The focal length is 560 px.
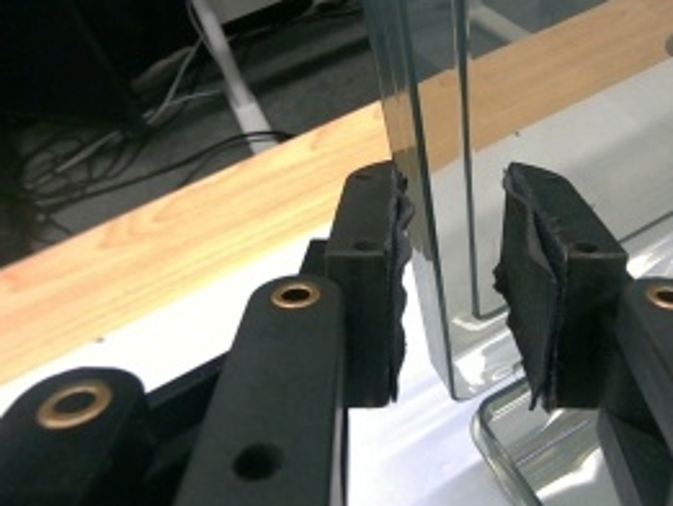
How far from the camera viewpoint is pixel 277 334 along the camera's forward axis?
0.229ft

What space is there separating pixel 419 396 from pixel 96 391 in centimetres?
13.2

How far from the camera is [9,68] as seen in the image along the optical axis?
4.907 ft

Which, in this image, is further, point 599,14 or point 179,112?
point 179,112

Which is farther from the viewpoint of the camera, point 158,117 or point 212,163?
point 158,117

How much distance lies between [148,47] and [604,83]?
6.271 feet

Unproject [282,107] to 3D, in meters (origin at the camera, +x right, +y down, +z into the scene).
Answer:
(-0.145, -0.412, 1.602)

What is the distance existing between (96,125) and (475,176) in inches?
62.27

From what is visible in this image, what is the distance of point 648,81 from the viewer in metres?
0.120

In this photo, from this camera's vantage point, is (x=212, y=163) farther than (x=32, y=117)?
No

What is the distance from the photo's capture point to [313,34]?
6.107 ft

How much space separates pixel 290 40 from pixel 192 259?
68.33 inches

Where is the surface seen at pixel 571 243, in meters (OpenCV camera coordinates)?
(0.035, -0.001, 0.078)

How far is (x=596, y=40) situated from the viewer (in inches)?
3.98

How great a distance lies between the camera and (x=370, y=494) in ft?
0.550

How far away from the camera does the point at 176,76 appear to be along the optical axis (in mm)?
1816

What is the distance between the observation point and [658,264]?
0.148 meters

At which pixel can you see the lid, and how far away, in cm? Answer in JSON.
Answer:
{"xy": [643, 120], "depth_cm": 13.0}
